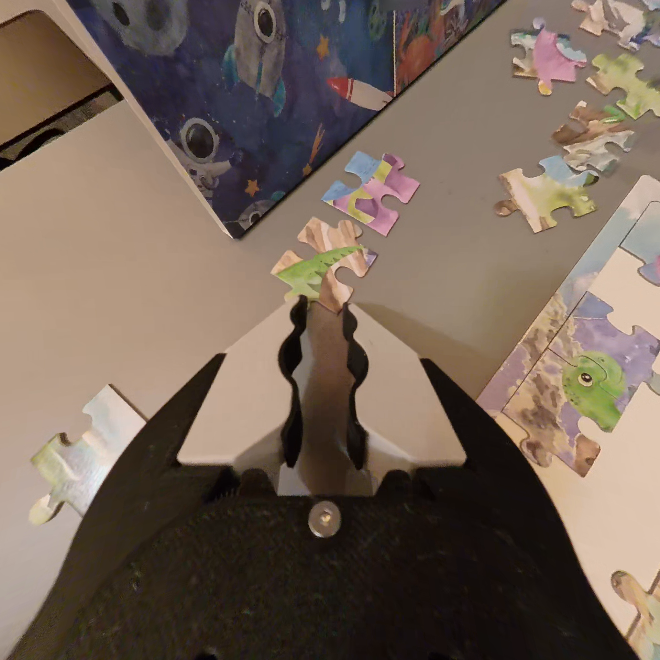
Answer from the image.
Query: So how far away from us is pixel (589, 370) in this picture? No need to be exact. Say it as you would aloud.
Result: fifteen centimetres
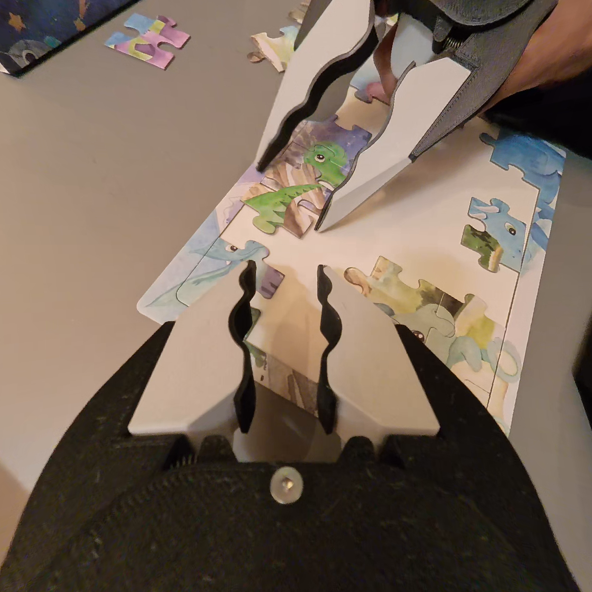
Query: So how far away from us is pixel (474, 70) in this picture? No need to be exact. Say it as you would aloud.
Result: thirteen centimetres
